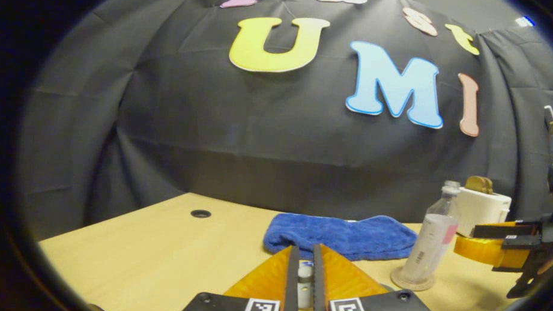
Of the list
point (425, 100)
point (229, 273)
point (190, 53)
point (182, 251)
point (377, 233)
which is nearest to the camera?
point (229, 273)

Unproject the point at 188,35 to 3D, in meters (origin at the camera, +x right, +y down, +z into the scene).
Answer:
(-0.385, -0.553, 0.581)

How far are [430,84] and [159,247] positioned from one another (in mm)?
928

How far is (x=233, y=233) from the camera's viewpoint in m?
0.394

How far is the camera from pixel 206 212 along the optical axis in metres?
0.504

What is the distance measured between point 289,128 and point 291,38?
39.6 cm

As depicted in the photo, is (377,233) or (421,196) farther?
(421,196)

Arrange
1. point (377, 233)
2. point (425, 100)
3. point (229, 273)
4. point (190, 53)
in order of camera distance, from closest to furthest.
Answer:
point (229, 273), point (377, 233), point (425, 100), point (190, 53)

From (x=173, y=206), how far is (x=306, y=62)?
0.648 m

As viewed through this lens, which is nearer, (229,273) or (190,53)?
(229,273)

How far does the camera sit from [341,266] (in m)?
0.094

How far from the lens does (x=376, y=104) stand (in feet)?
1.744

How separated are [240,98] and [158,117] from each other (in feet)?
1.056

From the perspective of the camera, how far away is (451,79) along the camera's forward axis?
17.99 inches

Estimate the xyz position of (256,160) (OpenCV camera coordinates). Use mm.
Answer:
(-62, 18, 590)

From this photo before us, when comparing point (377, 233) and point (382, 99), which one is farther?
point (382, 99)

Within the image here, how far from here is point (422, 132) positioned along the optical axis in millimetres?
498

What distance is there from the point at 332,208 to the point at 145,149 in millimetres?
720

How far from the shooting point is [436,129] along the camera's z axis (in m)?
0.477

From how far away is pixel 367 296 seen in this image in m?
0.054

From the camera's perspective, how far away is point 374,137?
1.756ft

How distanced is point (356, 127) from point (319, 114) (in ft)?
0.410

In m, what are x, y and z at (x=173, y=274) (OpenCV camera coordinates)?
(-0.161, 0.191, 0.202)
